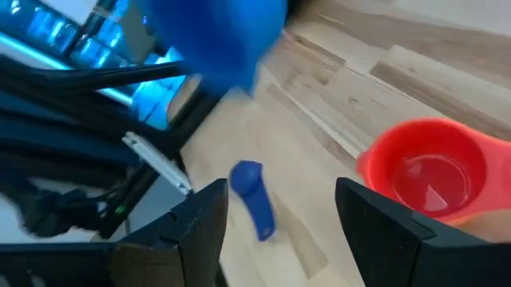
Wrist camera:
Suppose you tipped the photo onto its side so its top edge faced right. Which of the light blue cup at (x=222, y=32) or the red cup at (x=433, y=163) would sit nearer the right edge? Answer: The light blue cup.
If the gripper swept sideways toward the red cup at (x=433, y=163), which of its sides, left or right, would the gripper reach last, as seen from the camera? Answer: Right.
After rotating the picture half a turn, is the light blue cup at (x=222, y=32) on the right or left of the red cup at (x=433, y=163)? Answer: Right.
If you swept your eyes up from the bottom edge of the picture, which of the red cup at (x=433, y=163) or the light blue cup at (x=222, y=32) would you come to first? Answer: The red cup.
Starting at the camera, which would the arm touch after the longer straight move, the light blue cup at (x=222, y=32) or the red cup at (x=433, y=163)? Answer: The red cup.
